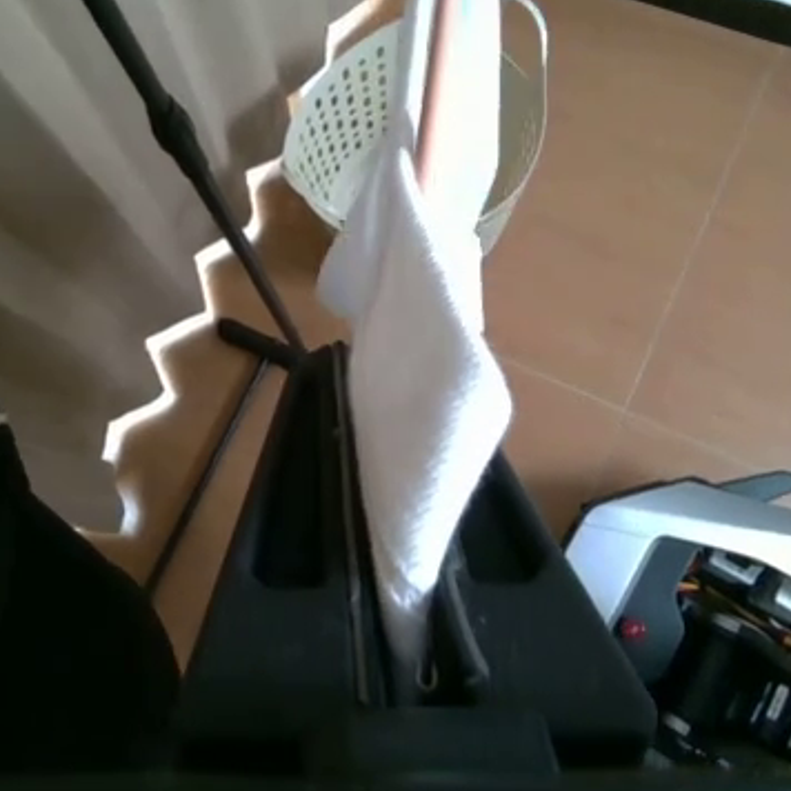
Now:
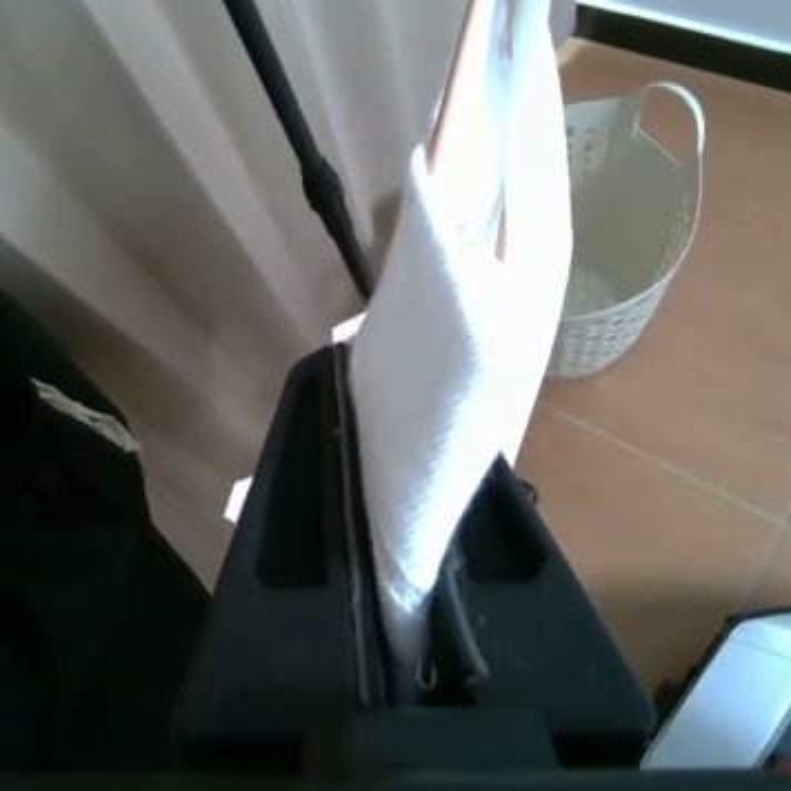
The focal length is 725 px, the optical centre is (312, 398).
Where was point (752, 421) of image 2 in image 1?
[597, 319]
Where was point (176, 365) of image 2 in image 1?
[32, 313]
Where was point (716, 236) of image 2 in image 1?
[560, 142]
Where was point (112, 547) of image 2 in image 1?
out of view
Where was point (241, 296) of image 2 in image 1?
[94, 233]
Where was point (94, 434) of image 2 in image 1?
out of view
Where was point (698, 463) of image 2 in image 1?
[552, 362]
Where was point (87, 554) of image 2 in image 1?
out of view
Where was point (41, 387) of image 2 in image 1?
out of view
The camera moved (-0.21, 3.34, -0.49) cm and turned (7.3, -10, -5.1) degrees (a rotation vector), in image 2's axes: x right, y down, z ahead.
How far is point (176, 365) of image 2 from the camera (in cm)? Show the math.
Match in image 1: (32, 313)
Lens distortion: small
Without the rotation = (32, 313) rotated by (-7.3, 10, 5.1) degrees = (175, 390)
Shift in y = 390 - 365 = 25 px
Pixels from centre = 390 - 398 = -8 px
Depth = (focal length * move down - pixels from centre * move ahead) / shift = (725 * 3.34 - (-8) * (-0.49)) / 25 = (2421.5 - 3.92) / 25 = 2417.58 / 25 = 96.7 cm
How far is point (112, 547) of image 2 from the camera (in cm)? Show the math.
Match in image 1: out of view, so can't triangulate
Estimated depth ≈ 44.8 cm
